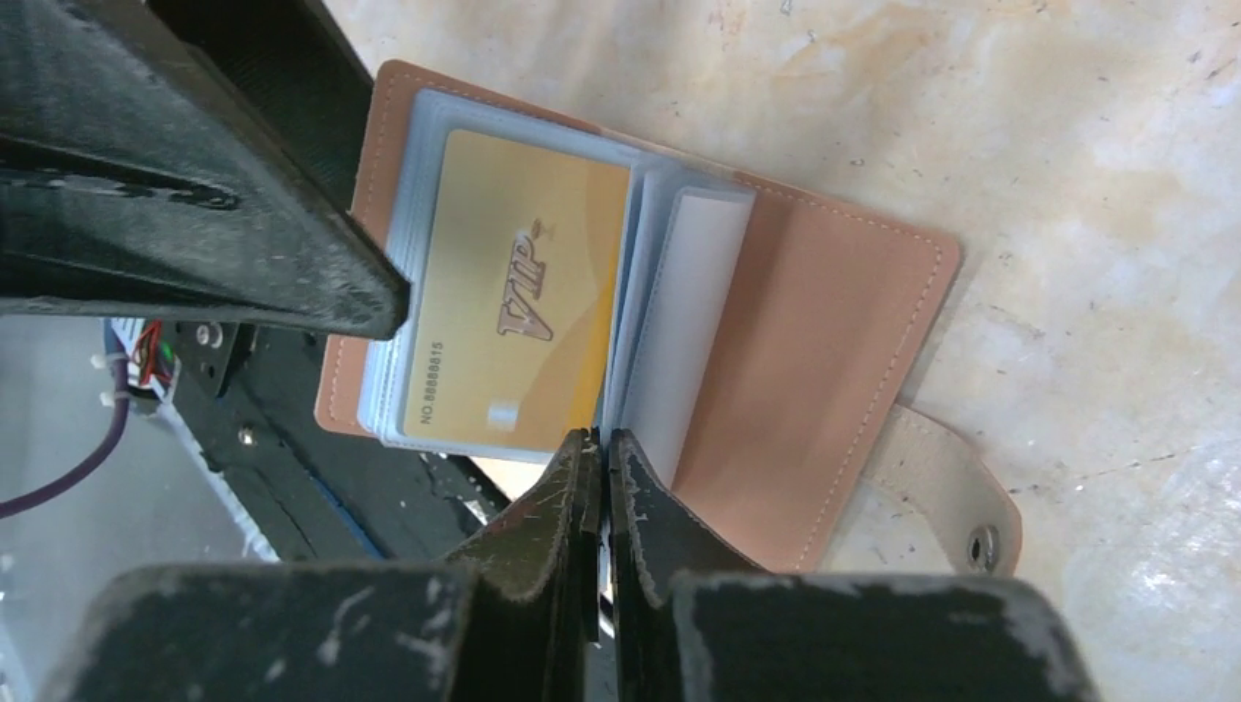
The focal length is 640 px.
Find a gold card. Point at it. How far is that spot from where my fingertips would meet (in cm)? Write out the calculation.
Where the fingertips would meet: pixel (603, 442), depth ~ 14.9 cm
Gold card: pixel (527, 230), depth ~ 16.3 cm
Ahead = object depth - fingertip depth = 16.3 - 14.9 = 1.4 cm
Right of the fingertips ~ -2.0 cm
Down from the fingertips ~ -5.3 cm
Total distance = sqrt(ahead**2 + right**2 + down**2) = sqrt(1.4**2 + (-2.0)**2 + (-5.3)**2) = 5.8 cm
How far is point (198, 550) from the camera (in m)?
0.346
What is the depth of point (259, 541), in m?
0.310
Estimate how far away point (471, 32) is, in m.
0.223
